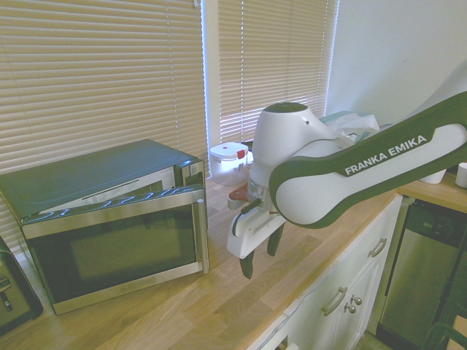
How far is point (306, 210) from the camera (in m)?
0.359
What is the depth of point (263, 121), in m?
0.450
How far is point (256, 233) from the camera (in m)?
0.513
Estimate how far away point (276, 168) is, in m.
0.465
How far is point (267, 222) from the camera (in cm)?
53.9
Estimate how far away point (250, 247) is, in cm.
51.6
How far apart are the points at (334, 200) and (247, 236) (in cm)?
18.7
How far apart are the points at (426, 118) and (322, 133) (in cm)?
15.7
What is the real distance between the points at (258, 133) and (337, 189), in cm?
16.9
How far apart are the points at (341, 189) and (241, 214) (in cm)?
18.4
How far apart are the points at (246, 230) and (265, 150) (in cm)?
13.5
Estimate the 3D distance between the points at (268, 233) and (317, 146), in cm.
21.6
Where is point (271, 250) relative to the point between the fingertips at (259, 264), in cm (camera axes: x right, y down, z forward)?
2.9, -2.5, 1.8
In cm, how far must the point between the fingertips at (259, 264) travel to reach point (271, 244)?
5.0
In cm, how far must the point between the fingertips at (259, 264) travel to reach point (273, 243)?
5.4
